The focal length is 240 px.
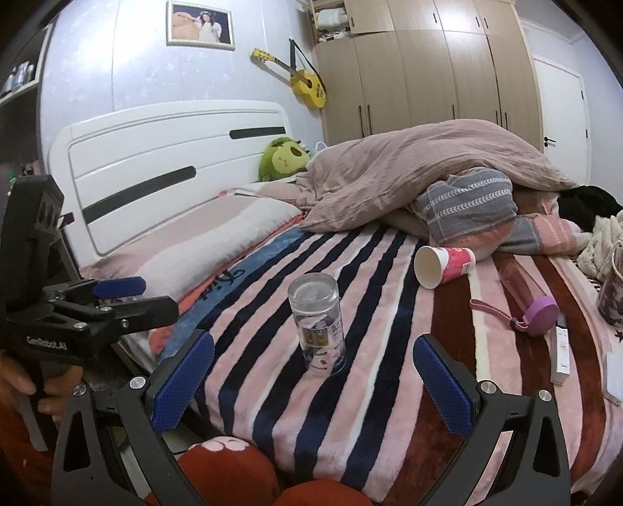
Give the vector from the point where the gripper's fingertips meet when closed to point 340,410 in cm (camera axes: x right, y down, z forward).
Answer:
(3.6, 14.5, 13.0)

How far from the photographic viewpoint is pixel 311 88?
1.692 meters

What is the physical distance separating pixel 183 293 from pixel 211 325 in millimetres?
102

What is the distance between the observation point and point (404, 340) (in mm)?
333

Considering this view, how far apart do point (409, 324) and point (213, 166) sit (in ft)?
3.426

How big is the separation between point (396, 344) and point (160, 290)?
0.438 metres

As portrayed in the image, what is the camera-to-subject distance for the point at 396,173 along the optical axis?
62.6cm

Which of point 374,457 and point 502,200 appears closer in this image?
point 374,457

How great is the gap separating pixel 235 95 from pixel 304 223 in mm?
1087

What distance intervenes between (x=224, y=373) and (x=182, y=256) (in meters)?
0.285

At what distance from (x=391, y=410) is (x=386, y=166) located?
2.151 ft

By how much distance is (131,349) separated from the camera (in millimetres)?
458

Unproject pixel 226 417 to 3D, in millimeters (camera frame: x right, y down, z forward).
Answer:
(-130, 237, 302)

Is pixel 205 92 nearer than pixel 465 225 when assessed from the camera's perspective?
No

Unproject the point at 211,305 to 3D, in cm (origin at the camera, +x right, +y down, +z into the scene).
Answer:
(-20.8, 8.3, 47.1)

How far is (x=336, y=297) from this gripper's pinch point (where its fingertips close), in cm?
13.8

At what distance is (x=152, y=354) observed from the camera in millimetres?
387

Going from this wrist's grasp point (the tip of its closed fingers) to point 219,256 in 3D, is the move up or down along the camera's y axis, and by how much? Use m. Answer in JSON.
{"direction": "up", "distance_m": 0.058}

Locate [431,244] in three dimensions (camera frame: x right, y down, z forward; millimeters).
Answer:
(321, -57, 577)

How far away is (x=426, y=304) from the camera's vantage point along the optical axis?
0.387 meters

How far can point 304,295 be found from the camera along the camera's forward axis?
0.272m

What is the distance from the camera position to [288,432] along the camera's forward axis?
25.2 centimetres

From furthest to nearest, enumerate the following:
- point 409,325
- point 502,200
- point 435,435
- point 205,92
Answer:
point 205,92, point 502,200, point 409,325, point 435,435

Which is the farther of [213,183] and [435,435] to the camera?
[213,183]

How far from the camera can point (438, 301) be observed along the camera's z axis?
1.263 ft

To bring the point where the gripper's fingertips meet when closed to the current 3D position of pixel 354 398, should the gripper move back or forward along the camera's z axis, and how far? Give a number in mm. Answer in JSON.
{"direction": "forward", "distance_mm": 140}

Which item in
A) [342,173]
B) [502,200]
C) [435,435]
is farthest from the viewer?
[342,173]
